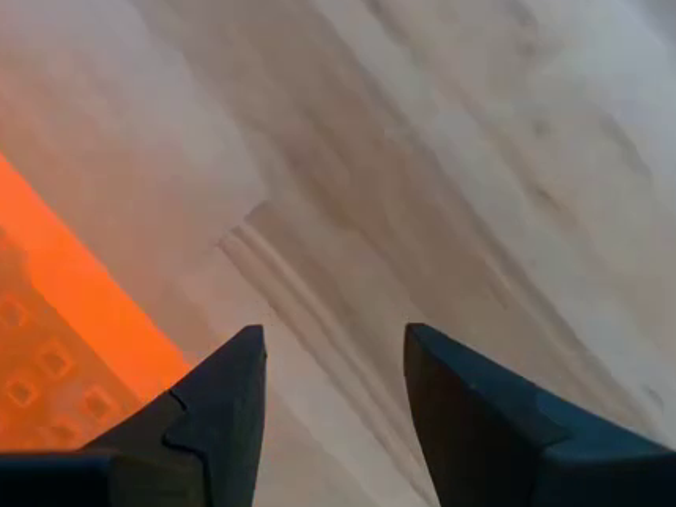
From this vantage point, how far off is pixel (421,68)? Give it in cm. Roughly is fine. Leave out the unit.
13
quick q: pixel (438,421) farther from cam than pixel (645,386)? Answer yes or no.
no
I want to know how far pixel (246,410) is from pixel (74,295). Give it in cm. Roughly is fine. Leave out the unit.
9
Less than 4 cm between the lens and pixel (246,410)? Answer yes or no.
no
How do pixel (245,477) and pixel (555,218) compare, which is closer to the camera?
pixel (245,477)
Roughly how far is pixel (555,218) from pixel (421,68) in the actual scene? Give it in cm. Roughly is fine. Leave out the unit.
5
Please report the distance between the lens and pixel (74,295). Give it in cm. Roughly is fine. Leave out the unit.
14
